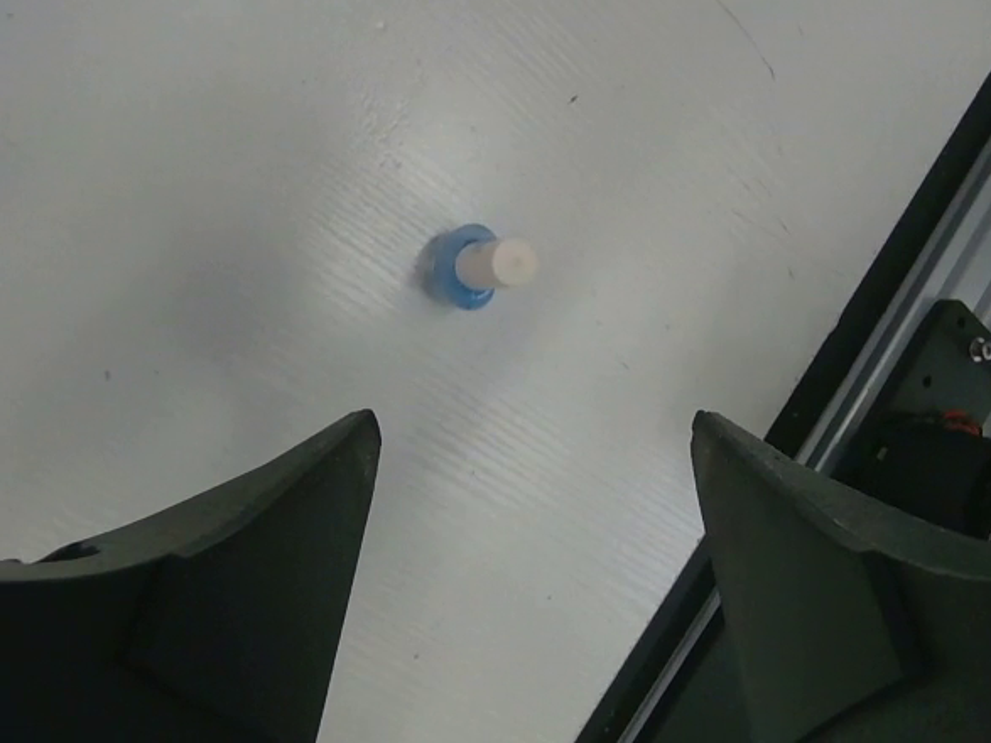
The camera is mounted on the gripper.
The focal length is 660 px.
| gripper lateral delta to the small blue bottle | 0.8 inches to the left |
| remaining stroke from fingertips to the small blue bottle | 3.4 inches |
